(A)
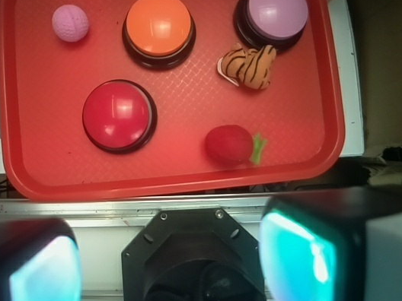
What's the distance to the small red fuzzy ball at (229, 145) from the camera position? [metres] 0.268
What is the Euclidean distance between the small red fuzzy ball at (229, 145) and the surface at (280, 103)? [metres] 0.101
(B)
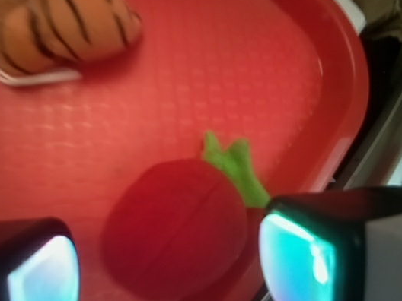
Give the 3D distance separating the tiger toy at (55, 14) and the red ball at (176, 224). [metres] 0.079
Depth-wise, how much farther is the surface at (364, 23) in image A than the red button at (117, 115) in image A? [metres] 0.069
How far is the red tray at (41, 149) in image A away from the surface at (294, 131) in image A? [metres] 0.312
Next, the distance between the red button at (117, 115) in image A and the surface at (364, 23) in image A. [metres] 0.341
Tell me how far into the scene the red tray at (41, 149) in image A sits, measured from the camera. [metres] 0.281
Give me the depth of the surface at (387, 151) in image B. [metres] 0.135
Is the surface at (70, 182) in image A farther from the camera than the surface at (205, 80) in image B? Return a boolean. true
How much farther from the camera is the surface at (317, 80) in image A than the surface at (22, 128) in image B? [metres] 0.228
